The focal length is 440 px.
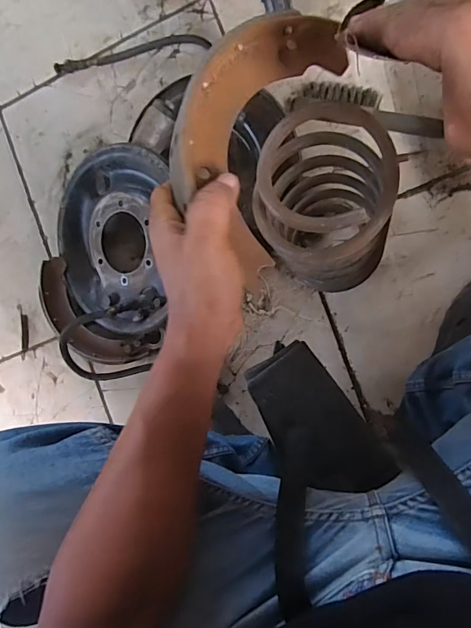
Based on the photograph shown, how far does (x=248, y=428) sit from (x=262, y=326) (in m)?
0.165

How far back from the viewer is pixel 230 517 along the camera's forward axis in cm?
35.9

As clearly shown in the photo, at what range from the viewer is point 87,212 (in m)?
0.742

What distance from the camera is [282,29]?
354mm

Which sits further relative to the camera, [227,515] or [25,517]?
[227,515]

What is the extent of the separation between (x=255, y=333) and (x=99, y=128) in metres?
0.428

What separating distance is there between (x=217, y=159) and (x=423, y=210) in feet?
1.413

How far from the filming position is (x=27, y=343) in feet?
2.627

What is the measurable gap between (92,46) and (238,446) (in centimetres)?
68.0

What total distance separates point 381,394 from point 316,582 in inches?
14.39

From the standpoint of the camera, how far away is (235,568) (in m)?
0.347

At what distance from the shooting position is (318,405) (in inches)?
20.21

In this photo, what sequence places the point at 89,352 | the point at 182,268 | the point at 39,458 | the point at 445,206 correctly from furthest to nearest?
the point at 89,352 → the point at 445,206 → the point at 39,458 → the point at 182,268

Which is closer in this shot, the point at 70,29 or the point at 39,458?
the point at 39,458

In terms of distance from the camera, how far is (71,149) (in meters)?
0.782

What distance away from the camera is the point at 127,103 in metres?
0.763

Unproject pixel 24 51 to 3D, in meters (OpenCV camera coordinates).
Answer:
(-0.352, -0.437, 0.806)

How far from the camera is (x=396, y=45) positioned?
22.8cm

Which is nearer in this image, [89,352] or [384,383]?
[384,383]

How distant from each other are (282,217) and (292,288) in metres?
0.312

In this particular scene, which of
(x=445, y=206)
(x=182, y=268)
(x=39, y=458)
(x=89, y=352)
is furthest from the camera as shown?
(x=89, y=352)

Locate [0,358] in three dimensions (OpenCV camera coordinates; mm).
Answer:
(-419, 84, 822)

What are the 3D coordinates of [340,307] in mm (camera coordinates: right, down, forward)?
(162, -8, 670)
